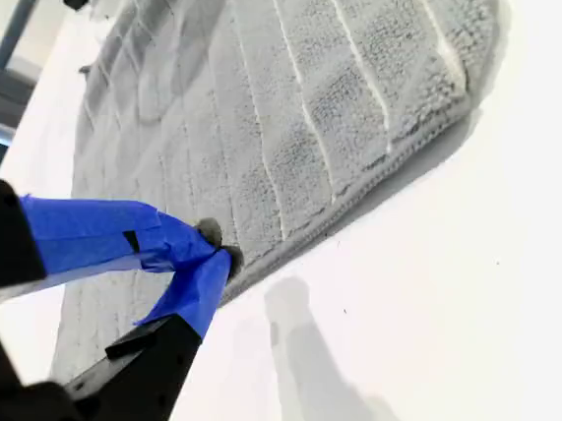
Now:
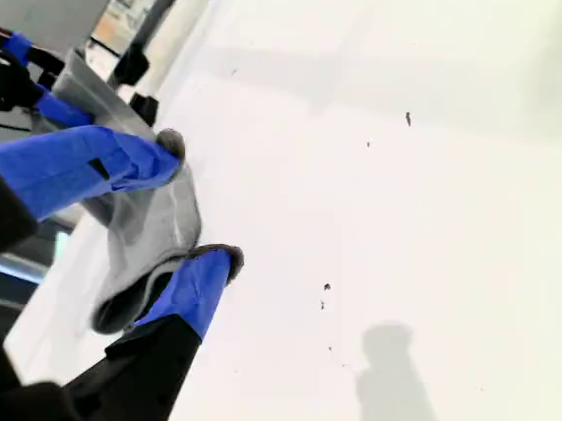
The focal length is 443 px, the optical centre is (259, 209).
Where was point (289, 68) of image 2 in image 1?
out of view
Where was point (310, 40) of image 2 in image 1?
out of view
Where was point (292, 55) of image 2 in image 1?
out of view
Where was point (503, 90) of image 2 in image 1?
out of view
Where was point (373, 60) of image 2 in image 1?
out of view
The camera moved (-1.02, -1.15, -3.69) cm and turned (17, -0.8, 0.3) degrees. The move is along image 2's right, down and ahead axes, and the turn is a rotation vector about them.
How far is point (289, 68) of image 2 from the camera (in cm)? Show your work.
Same point in image 1: out of view, so can't triangulate
Estimated depth ≈ 39.1 cm
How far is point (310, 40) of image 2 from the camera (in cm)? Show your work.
Same point in image 1: out of view, so can't triangulate
Estimated depth ≈ 38.5 cm
